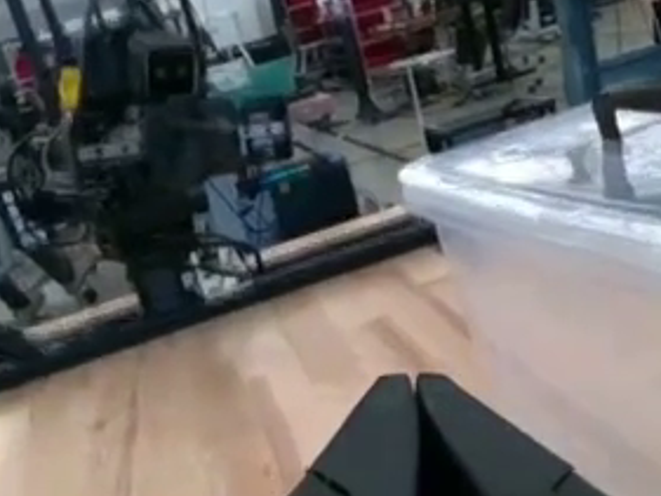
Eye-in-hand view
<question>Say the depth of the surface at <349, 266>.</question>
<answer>It's 73.6 cm away.</answer>
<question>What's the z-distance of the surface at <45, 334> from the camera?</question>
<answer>About 74.1 cm from the camera.</answer>
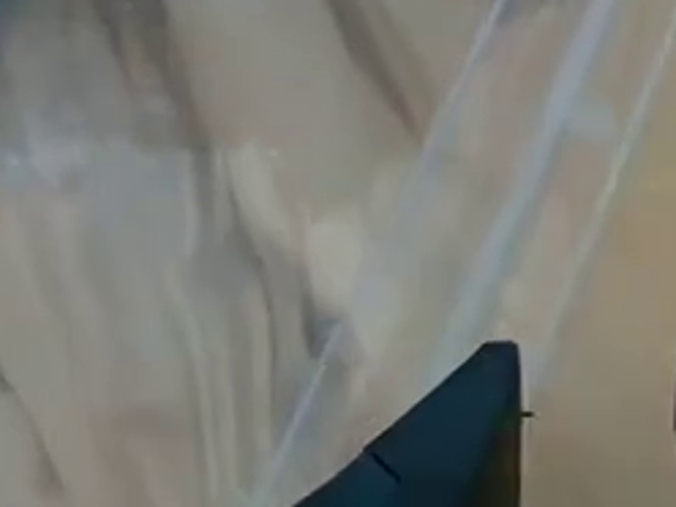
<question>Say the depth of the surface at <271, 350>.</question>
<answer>It's 15.6 cm away.</answer>
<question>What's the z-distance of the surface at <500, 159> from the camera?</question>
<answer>About 15.1 cm from the camera.</answer>
